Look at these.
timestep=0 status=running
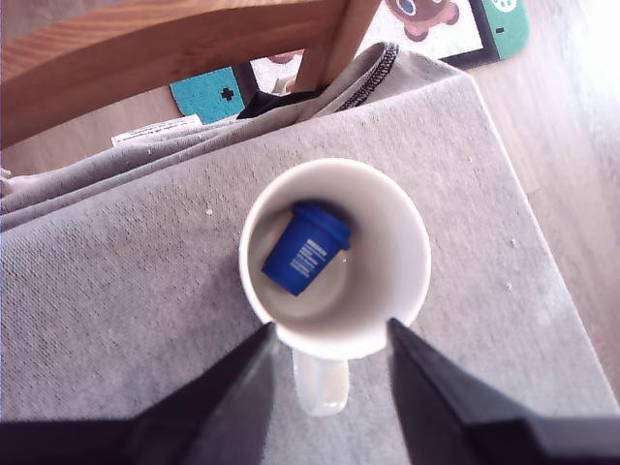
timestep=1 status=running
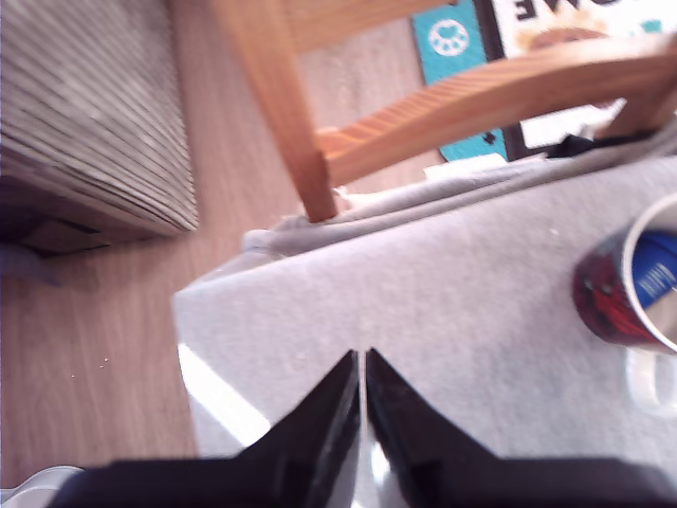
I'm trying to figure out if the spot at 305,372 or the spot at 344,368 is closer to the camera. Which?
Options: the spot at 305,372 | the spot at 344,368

the spot at 344,368

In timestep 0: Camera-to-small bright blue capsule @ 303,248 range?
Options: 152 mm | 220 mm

220 mm

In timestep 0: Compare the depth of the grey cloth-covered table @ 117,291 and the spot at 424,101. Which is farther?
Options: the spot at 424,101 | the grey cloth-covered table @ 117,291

the spot at 424,101

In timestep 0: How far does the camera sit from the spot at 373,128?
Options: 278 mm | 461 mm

278 mm

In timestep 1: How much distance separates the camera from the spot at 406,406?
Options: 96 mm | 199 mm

96 mm

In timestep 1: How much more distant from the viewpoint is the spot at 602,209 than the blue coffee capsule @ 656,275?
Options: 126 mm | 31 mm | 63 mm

63 mm

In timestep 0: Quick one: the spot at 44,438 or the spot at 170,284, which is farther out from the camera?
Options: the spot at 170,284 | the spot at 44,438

the spot at 170,284

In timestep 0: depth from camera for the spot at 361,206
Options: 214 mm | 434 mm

214 mm

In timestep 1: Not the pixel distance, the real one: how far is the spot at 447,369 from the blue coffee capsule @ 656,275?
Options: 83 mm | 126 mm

126 mm

